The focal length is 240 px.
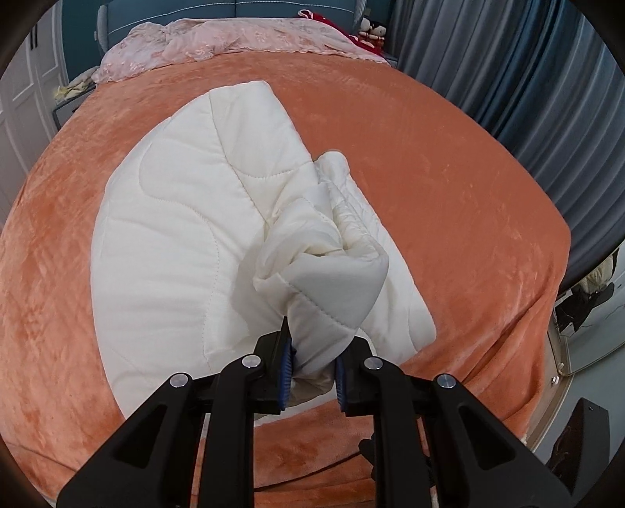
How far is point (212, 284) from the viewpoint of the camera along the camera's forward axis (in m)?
0.151

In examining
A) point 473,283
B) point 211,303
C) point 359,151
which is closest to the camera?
point 211,303

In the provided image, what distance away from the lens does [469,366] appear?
237mm

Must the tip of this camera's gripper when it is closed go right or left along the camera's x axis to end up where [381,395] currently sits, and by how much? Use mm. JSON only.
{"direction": "right", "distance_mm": 22}

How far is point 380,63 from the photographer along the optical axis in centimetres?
106.6

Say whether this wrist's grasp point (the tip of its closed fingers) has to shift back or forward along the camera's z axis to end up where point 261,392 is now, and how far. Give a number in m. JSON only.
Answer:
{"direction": "back", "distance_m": 0.064}

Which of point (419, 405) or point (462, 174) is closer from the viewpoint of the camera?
point (419, 405)

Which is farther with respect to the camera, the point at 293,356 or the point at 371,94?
the point at 371,94

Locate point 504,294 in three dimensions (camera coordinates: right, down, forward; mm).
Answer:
(335, 69, 312)

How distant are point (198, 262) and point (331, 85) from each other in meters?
0.768

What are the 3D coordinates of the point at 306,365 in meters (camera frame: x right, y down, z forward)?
(-0.002, 0.045, 0.089)

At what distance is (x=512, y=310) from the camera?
0.293 metres

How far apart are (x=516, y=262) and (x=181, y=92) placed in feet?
3.240

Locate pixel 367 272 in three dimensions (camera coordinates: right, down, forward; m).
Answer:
(0.020, 0.006, 0.084)

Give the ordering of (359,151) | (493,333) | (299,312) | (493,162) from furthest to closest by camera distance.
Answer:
1. (493,162)
2. (359,151)
3. (493,333)
4. (299,312)

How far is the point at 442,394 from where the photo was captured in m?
0.058

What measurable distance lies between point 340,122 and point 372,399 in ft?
1.846

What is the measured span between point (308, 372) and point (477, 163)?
2.435 ft

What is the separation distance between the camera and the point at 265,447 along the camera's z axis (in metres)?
0.170

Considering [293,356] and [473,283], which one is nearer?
[293,356]

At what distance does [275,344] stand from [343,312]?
1.15 inches

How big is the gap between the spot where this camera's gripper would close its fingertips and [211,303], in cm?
6.8

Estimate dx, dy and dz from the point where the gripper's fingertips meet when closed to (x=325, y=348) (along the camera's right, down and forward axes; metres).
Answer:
(0.006, 0.001, -0.044)

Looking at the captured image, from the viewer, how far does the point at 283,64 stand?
0.754 meters

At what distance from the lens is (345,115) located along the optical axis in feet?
1.727

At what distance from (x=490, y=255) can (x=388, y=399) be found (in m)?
0.434

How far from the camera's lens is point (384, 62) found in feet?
3.506
